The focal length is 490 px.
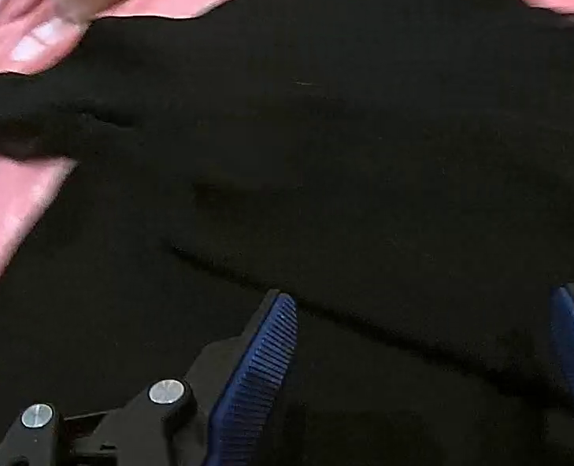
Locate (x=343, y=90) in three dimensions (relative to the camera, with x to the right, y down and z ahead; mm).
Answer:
(24, -64, 210)

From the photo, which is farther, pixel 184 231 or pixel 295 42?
pixel 295 42

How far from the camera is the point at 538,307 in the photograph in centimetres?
13.4

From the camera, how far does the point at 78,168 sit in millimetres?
227

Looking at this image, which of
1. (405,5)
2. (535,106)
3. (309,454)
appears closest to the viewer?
(309,454)

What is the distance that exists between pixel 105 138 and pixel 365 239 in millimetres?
146

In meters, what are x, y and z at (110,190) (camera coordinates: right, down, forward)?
(-0.084, -0.017, 0.217)

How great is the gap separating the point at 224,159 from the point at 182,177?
0.067 ft

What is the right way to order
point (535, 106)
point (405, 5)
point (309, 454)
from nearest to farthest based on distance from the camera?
1. point (309, 454)
2. point (535, 106)
3. point (405, 5)

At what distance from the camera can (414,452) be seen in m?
0.133

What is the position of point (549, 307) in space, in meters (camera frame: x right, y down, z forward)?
(0.079, 0.025, 0.133)

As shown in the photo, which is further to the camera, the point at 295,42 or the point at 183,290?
the point at 295,42

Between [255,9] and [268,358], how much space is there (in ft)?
0.751

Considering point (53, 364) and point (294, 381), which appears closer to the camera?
point (294, 381)

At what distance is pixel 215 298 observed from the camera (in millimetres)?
177

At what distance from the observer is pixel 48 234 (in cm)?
21.5

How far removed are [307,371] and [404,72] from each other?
13.7 centimetres

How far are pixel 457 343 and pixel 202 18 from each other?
0.803 feet

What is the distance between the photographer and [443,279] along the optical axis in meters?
0.150

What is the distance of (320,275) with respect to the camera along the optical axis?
0.168 metres

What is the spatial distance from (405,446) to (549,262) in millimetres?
74

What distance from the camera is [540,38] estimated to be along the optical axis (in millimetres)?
196

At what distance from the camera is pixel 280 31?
0.817ft
